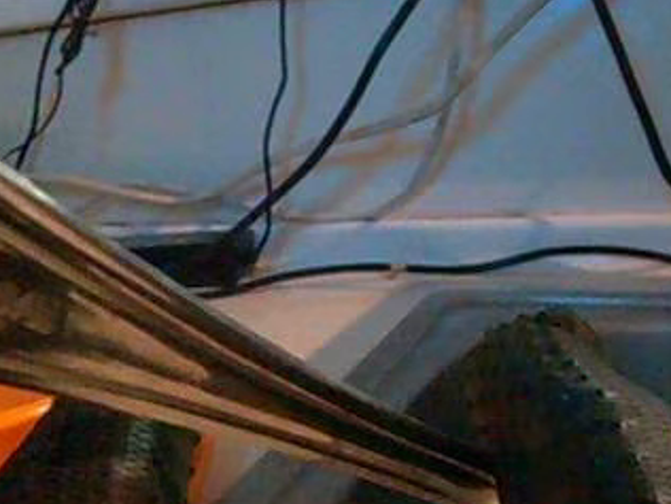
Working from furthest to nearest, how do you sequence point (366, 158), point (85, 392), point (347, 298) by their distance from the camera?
point (366, 158)
point (347, 298)
point (85, 392)

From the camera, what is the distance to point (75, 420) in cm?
7.2

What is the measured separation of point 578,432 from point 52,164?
67.6 cm

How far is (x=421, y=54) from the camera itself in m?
0.56

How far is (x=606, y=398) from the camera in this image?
7.4cm

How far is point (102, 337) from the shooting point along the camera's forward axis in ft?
0.21

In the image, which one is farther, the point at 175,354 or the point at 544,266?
the point at 544,266

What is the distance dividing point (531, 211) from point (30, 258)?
531 mm

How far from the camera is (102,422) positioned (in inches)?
2.83

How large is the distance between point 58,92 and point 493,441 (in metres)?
0.65

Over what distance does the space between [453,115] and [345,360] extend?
21.0 centimetres

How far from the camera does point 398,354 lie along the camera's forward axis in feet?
1.42

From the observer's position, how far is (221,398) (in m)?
0.07

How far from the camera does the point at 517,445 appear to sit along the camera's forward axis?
8.5cm

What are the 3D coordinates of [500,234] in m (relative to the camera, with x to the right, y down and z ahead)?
(0.108, -0.011, 0.571)

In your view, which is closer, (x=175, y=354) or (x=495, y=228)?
(x=175, y=354)

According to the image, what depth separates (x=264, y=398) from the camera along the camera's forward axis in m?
0.07

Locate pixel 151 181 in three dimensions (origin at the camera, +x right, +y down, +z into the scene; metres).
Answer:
(-0.144, -0.054, 0.658)

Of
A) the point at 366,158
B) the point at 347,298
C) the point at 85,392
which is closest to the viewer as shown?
the point at 85,392

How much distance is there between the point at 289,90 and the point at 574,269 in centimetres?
22.6

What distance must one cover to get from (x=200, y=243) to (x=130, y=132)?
12.3 centimetres

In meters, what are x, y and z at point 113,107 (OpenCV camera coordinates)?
(-0.173, -0.112, 0.658)

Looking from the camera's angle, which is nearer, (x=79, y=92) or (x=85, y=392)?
(x=85, y=392)
